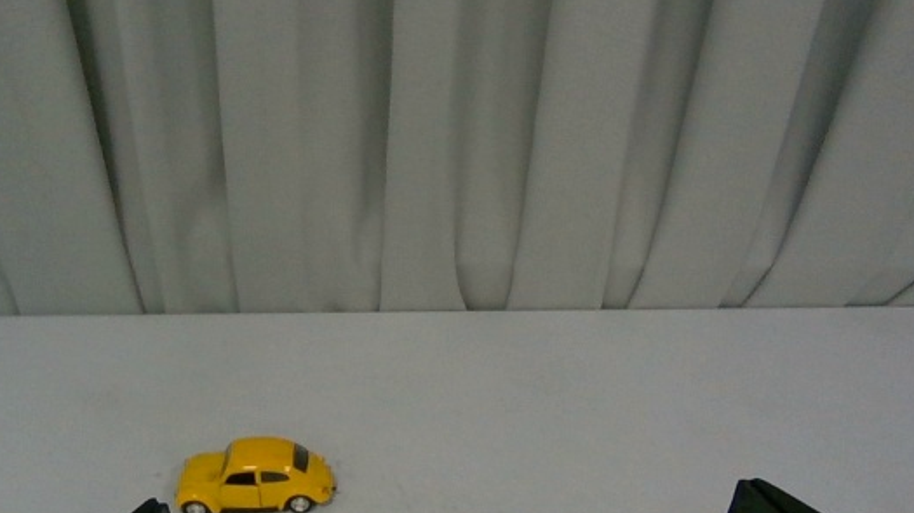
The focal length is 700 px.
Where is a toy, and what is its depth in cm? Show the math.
Position in the image: (267, 472)
Edge pixels: (180, 480), (330, 472)
Size in the image = √((330 − 180)² + (480 − 472)²) = 150 px
Real size ≈ 9.6 cm
Depth = focal length × real size ÷ size in the image = 700 × 9.6 ÷ 150 = 44.8 cm
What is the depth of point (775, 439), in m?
0.524
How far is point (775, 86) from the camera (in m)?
0.544
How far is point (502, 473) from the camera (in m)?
0.494
